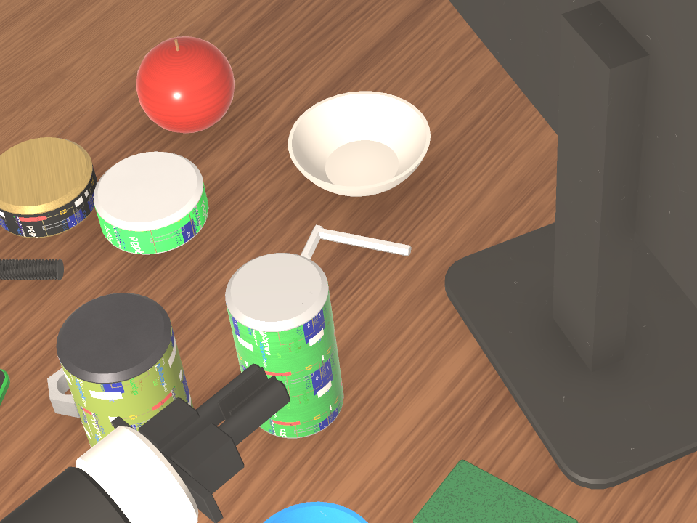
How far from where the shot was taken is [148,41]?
251.2cm

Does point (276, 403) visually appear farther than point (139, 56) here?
No

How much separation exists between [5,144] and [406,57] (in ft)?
4.094

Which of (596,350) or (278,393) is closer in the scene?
(278,393)

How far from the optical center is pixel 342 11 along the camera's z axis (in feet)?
4.332

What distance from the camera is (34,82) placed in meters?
2.465

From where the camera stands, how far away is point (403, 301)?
108.7 centimetres

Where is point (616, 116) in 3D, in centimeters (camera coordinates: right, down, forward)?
(15.3, -8.2, 84.7)

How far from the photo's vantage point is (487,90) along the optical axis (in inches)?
48.58

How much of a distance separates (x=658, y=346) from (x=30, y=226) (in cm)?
48.2

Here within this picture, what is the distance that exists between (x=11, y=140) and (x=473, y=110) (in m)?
1.321

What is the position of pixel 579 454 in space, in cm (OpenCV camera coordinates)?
(15.1, 12.6, 97.3)

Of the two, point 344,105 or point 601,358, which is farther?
point 344,105

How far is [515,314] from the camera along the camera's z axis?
1057 mm

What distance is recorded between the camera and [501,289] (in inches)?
42.26

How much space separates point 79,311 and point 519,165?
389 millimetres

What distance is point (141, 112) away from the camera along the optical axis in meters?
1.252

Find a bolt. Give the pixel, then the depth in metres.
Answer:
(31, 269), 1.115 metres
